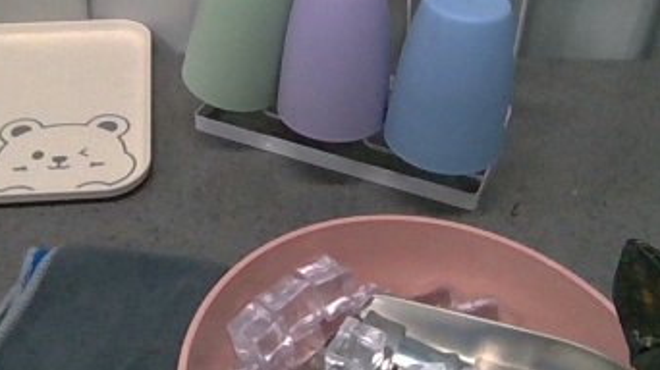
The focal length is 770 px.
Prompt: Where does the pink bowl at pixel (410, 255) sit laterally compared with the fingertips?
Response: right by 87 mm

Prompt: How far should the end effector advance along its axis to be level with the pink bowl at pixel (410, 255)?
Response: 220 mm

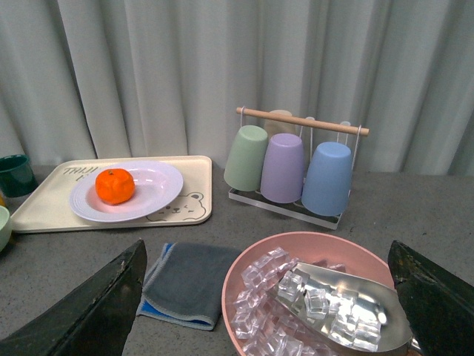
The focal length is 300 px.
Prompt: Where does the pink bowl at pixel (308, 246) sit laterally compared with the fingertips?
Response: right by 85 mm

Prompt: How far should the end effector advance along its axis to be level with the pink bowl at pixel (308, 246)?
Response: 218 mm

